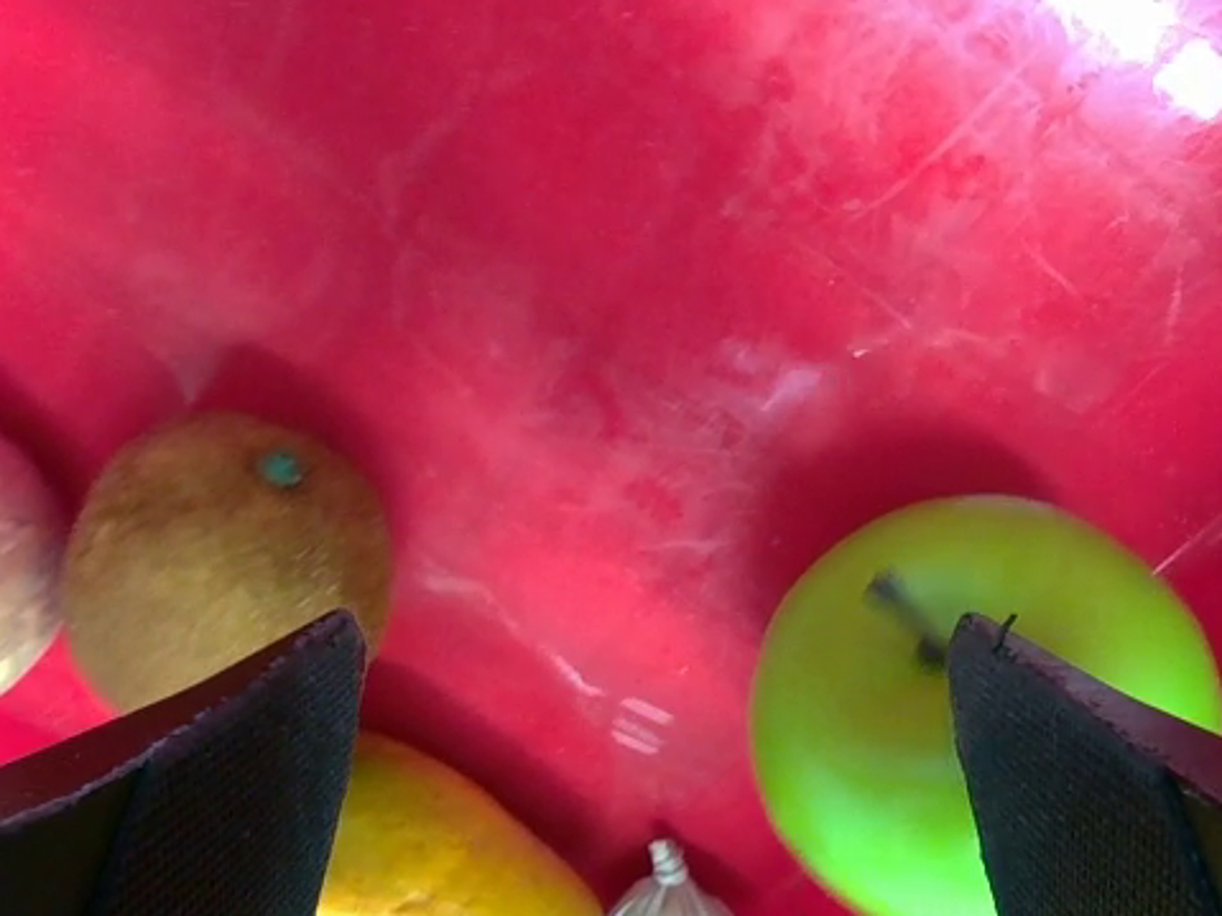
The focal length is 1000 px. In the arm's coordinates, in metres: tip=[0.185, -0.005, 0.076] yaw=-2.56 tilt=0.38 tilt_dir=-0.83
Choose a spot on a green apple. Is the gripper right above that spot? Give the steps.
Green apple: pixel (868, 753)
Going straight down, the gripper lands at: (668, 510)
Error right in the picture ≈ 0.035 m
Error up in the picture ≈ -0.017 m
Picture right, in the arm's axes = (cos(yaw), sin(yaw)) = (cos(-2.56), sin(-2.56)) = (-0.836, -0.549)
Picture up, in the arm's axes = (-sin(yaw), cos(yaw)) = (0.549, -0.836)
Move = error right × picture right + error up × picture up = 0.035 × (-0.836, -0.549) + (-0.017) × (0.549, -0.836) = (-0.039, -0.005) m
New position = tip + move = (0.185, -0.005) + (-0.039, -0.005) = (0.146, -0.010) m
Distance to move = √((-0.039)² + (-0.005)²) = 0.039 m
Lined up (within 0.02 m)? 0.039 ≥ 0.02, so no
